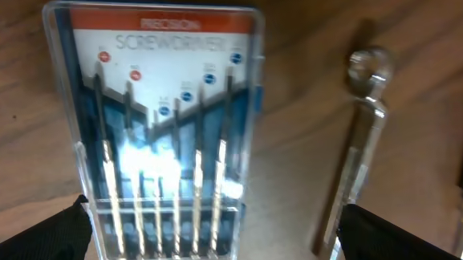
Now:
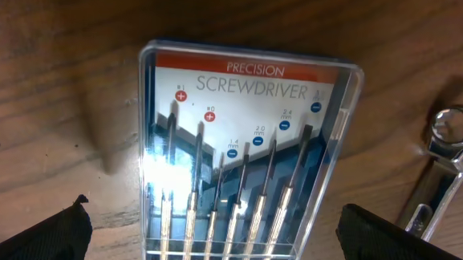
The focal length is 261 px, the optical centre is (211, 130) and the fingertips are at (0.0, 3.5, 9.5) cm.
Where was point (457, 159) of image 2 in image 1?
[373, 98]
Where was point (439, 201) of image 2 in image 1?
[366, 143]
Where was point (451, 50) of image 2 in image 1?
out of view
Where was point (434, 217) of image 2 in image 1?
[364, 159]
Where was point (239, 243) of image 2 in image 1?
[186, 199]
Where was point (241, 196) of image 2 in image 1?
[179, 152]
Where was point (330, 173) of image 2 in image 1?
[253, 121]
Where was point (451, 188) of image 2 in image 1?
[375, 128]
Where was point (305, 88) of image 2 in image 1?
[221, 40]
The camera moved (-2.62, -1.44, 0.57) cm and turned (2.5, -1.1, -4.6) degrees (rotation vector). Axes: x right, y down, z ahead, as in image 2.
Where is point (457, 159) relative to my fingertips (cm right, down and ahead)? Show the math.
In image 1: (373, 98)
Lens distortion: small
Without the rotation = (373, 98) rotated by (-2.5, 1.1, 4.6) degrees = (381, 123)
Shift in x = 381 - 457 = -76 px
Pixels from centre = 381 - 211 = 170 px
Depth = (focal length * move right - pixels from centre * move ahead) / shift = (261 * (-2.62) - 170 * 0.57) / (-76) = (-683.82 - 96.9) / (-76) = -780.72 / (-76) = 10.3 cm
Right of the camera = (x - centre x) * depth / focal length = (457 - 211) * 10.3 / 261 = 9.7 cm
Down from the camera = (y - centre y) * depth / focal length = (159 - 130) * 10.3 / 261 = 1.1 cm
Offset = (right, down, depth) - fingertips = (9.7, 1.1, 10.3) - (0.0, 3.5, 9.5) = (9.7, -2.4, 0.8) cm
Between the fingers? no
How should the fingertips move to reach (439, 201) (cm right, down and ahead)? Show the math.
In image 1: (366, 143)
Lens distortion: small
Without the rotation = (366, 143) rotated by (-2.5, 1.1, 4.6) degrees = (371, 167)
Shift in x = 371 - 439 = -68 px
Pixels from centre = 371 - 211 = 160 px
Depth = (focal length * move right - pixels from centre * move ahead) / shift = (261 * (-2.62) - 160 * 0.57) / (-68) = (-683.82 - 91.2) / (-68) = -775.02 / (-68) = 11.4 cm
Right of the camera: about 10.1 cm
Down from the camera: about 3.2 cm
Offset = (right, down, depth) - fingertips = (10.1, 3.2, 11.4) - (0.0, 3.5, 9.5) = (10.1, -0.3, 1.9) cm
Between the fingers? no
